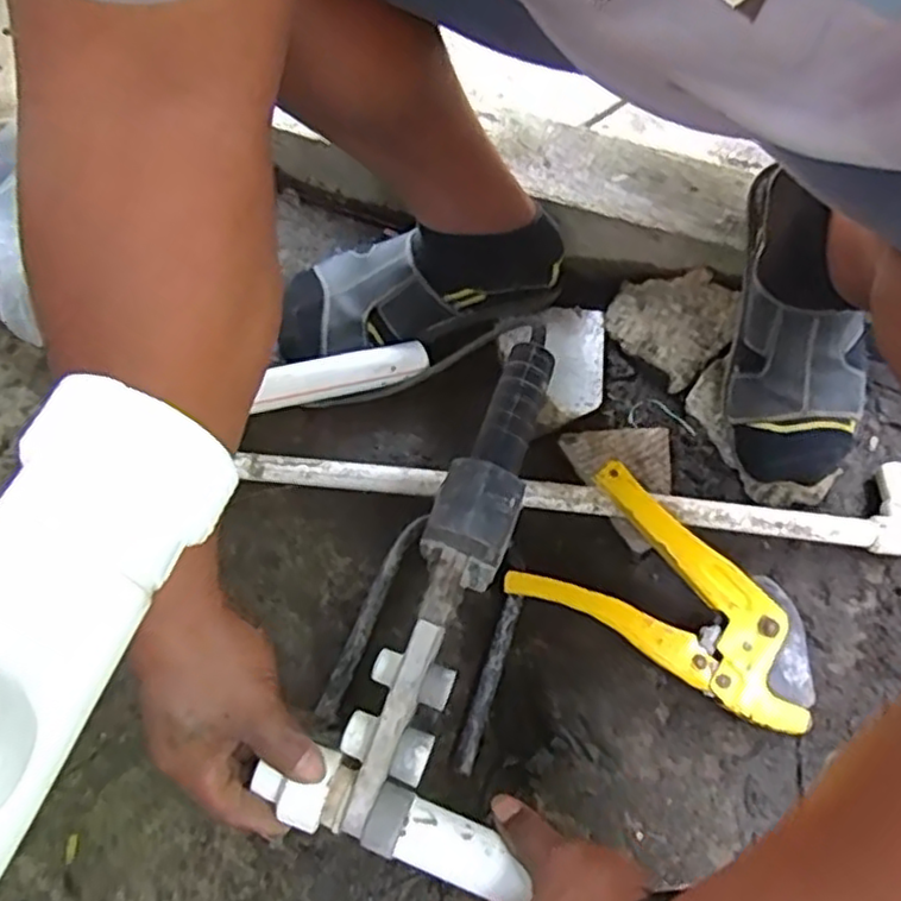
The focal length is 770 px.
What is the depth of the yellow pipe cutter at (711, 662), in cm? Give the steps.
Edges: (509, 572), (808, 731)
Physical size parallel to the image plane ≈ 24.7 cm
Size in the image = √((808 − 509)² + (731 − 572)²) = 339 px
Distance = focal length × physical size / size in the image = 770 × 24.7 / 339 = 56.1 cm
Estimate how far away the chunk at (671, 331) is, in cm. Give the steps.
Edges: (707, 270), (629, 356)
Physical size parallel to the image plane ≈ 10.3 cm
Size in the image = √((707 − 629)² + (356 − 270)²) = 116 px
Distance = focal length × physical size / size in the image = 770 × 10.3 / 116 = 68.4 cm
